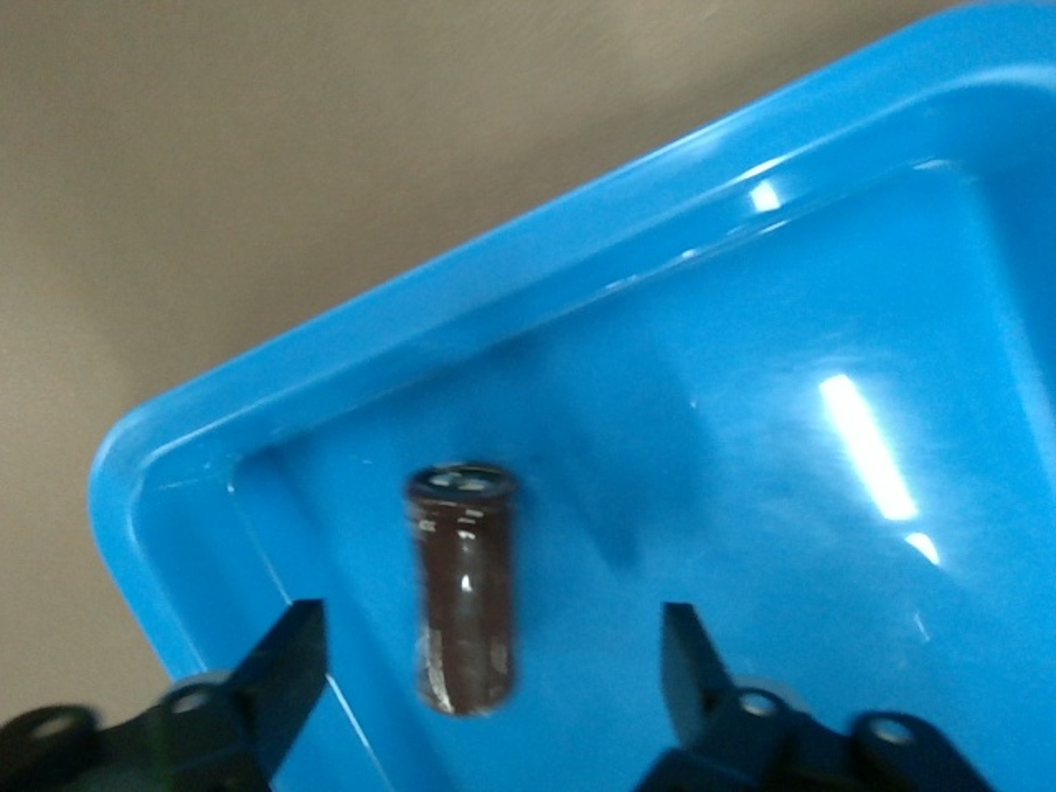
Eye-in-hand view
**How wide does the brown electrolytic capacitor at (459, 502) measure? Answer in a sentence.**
The brown electrolytic capacitor at (459, 502) is roughly 0.02 meters across.

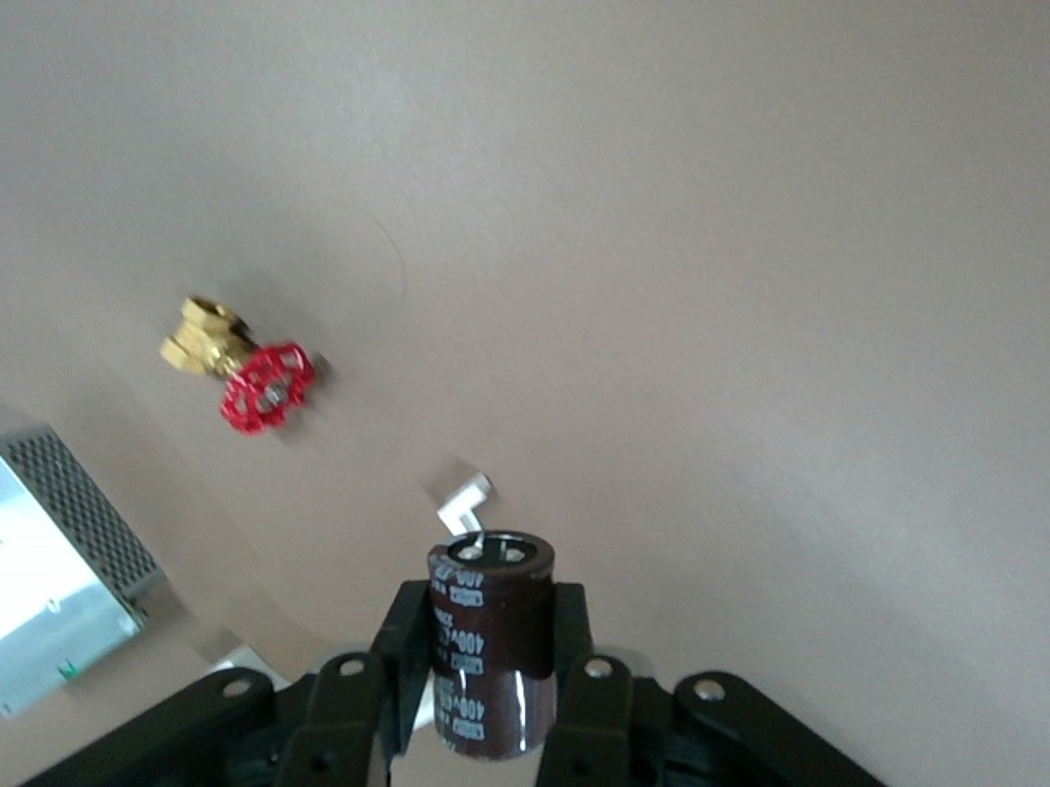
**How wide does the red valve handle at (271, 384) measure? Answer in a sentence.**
The red valve handle at (271, 384) is roughly 0.05 meters across.

